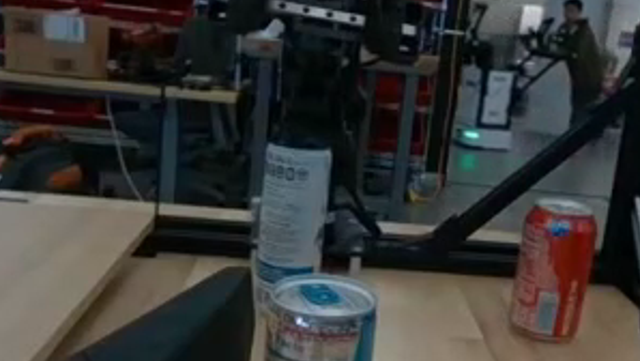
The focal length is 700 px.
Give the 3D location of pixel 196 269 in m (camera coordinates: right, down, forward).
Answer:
(-0.123, 0.091, 0.725)

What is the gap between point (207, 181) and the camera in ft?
11.010

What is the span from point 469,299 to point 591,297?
0.146 meters

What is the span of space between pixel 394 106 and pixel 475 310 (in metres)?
2.905

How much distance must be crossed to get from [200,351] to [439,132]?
3.798m

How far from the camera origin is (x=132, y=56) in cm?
313.8

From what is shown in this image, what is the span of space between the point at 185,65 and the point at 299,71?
2535 mm

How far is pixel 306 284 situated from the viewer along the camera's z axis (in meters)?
0.348

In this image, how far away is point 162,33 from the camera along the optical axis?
3201 millimetres

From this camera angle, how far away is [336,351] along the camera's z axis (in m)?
0.317

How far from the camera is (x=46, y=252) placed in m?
0.610

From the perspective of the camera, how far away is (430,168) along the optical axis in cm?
371.2

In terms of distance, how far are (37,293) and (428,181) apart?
3208 millimetres

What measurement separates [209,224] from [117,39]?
8.502 feet

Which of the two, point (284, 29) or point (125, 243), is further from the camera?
point (125, 243)

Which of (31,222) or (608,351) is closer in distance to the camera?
(608,351)

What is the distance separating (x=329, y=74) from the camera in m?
0.617

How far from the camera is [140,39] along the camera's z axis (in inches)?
124.33

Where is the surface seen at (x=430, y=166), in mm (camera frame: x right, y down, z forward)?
(603, -75, 3714)

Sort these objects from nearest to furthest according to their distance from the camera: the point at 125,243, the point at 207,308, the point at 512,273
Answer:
the point at 207,308 → the point at 125,243 → the point at 512,273

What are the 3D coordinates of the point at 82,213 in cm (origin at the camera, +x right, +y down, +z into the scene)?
(-23.3, 3.3, 72.4)

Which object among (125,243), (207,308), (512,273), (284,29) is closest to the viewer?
(207,308)

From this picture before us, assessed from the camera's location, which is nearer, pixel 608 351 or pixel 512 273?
pixel 608 351
